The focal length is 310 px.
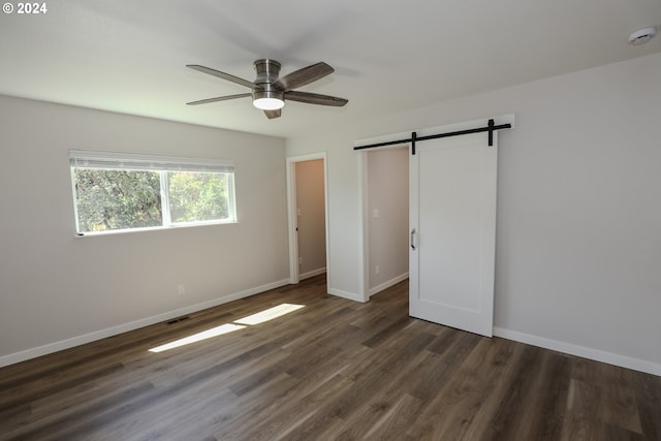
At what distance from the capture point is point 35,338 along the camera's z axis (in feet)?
9.84

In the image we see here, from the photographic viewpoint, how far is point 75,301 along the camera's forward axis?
3195 mm

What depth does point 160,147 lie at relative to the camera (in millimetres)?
3740

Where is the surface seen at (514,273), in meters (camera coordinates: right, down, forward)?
(1.83, 0.52, 3.04)

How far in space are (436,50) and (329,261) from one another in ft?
10.6

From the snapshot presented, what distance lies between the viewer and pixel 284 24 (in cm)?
174

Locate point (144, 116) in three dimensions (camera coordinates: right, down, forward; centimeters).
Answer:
(-217, -121, 356)

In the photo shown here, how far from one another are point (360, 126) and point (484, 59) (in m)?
1.94

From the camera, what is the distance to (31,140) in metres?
2.92

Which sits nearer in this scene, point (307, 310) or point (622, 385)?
point (622, 385)

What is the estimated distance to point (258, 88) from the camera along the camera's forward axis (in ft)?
6.70

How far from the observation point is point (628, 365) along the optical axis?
2.53 meters

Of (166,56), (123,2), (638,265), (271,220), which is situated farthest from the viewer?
(271,220)

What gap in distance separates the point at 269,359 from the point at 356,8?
2797 millimetres

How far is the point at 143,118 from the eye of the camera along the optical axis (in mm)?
3582

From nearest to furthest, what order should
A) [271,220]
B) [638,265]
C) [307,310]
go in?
[638,265], [307,310], [271,220]

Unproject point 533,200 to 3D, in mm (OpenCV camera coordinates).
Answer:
(1915, -185, 2891)

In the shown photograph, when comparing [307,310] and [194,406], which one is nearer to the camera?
[194,406]

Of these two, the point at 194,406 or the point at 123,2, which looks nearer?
the point at 123,2

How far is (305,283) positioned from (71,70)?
403cm

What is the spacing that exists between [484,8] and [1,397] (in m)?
4.31

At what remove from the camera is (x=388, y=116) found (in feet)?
12.5

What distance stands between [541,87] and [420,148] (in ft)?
3.95
